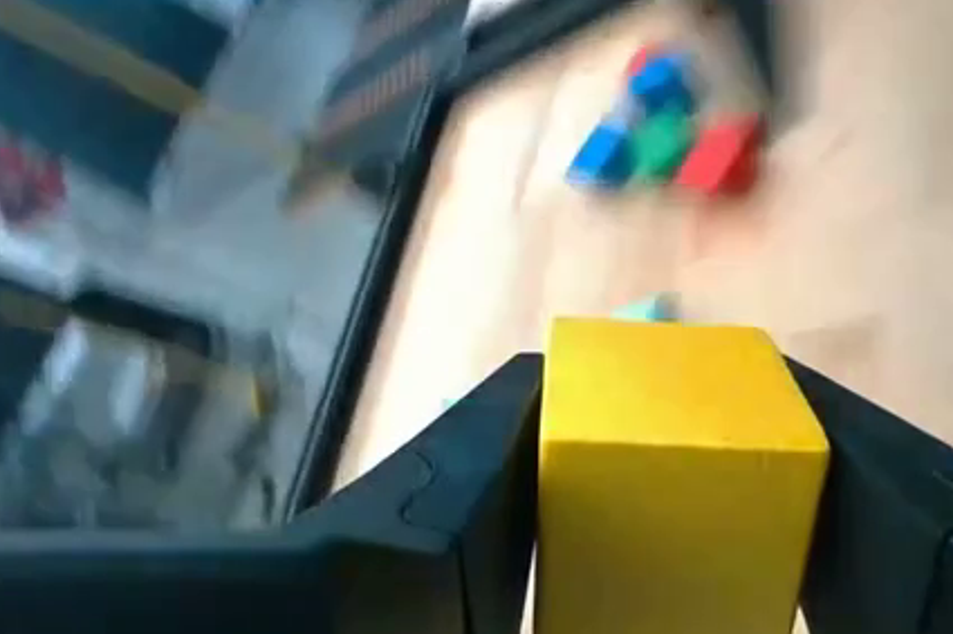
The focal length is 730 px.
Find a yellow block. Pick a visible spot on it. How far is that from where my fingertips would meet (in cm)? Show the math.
Where the fingertips would meet: pixel (647, 398), depth ~ 11.0 cm
Yellow block: pixel (678, 478), depth ~ 7.6 cm
Forward = object depth - fingertip depth = 7.6 - 11.0 = -3.4 cm
Right of the fingertips ~ 0.0 cm
Down from the fingertips ~ 0.3 cm
Distance = sqrt(forward**2 + right**2 + down**2) = sqrt((-3.4)**2 + 0.0**2 + 0.3**2) = 3.4 cm
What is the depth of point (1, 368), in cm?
270.7
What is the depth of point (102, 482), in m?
2.762
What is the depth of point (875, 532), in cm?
6.7
